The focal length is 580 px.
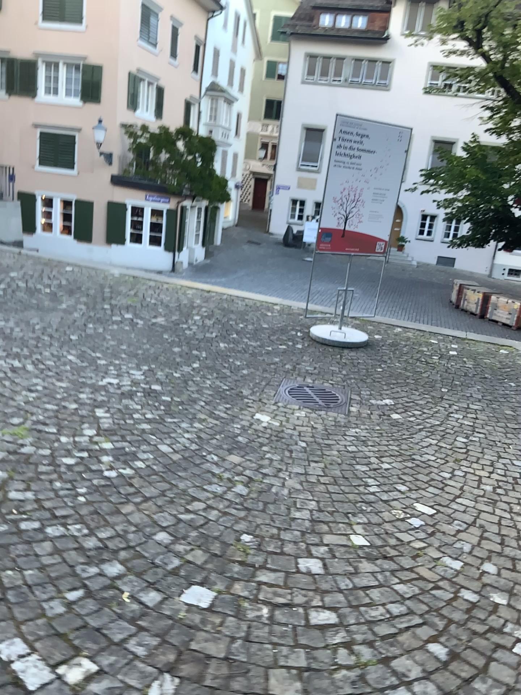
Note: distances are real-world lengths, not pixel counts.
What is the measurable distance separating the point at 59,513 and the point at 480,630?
5.32 ft

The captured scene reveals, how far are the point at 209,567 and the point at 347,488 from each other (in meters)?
1.05

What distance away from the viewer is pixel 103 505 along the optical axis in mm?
2457

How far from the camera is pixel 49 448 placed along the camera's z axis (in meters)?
2.91

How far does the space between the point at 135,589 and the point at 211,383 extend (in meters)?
2.54

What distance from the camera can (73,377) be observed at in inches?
161

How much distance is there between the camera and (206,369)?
4.76 meters

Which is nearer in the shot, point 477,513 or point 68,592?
point 68,592

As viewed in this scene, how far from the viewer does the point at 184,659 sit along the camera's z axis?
5.58 ft

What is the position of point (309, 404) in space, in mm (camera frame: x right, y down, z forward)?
(366, 475, 4289)

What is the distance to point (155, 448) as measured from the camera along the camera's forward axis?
3.12 m

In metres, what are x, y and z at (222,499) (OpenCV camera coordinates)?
(-0.17, 0.73, 2.68)

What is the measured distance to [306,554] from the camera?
2.32 meters

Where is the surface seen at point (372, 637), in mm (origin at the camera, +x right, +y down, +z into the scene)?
(362, 961, 1883)

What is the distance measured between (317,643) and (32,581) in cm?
94

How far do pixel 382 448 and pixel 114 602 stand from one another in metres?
2.15

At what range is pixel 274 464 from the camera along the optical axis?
10.4 feet

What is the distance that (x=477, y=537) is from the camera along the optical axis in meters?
2.63

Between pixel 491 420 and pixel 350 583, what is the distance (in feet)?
8.57
